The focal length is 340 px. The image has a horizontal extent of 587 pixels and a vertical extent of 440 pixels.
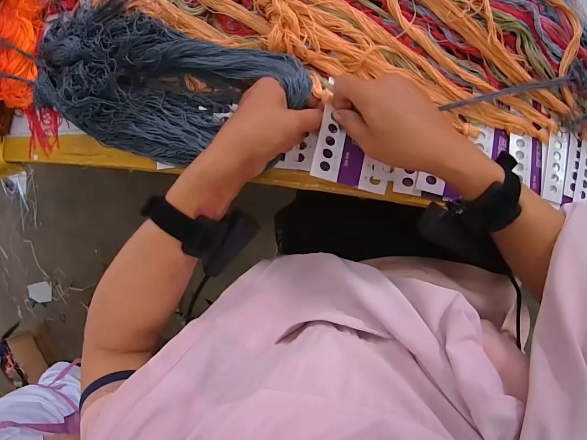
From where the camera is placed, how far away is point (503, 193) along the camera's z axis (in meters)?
0.233

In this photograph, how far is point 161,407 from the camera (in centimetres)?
21.2

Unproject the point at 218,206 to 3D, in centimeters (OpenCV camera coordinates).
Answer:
(-6.4, -1.2, 28.9)

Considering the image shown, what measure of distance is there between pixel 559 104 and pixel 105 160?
0.580 m

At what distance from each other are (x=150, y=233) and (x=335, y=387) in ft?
0.628

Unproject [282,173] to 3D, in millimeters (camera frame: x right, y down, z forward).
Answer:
(-12, -51, 369)

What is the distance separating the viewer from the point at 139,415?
0.200 m

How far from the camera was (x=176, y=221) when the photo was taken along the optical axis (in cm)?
27.7

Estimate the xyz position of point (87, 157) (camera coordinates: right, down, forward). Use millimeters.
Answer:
(-306, -95, 434)

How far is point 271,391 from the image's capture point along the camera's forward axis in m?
0.199

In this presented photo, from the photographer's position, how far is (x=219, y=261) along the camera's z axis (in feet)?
1.111

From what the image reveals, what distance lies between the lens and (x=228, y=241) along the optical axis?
33.1cm

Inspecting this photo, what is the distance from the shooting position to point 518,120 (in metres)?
0.305

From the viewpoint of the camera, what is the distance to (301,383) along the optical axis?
7.87 inches
